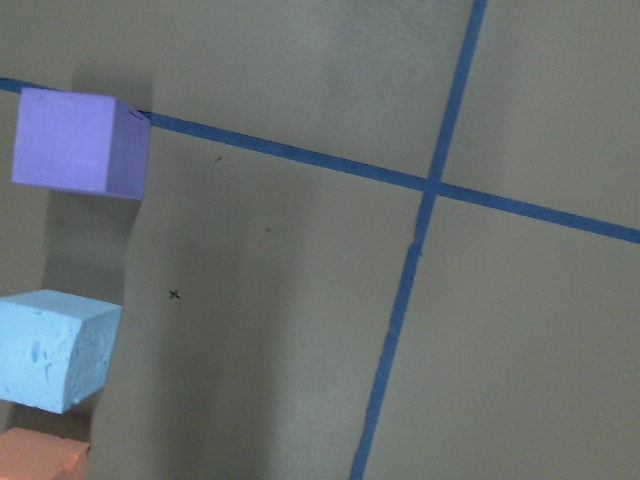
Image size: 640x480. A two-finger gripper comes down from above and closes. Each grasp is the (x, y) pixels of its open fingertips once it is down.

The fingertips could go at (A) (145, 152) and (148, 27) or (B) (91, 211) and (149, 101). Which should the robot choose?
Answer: B

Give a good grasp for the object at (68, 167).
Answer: [[56, 203], [111, 92]]

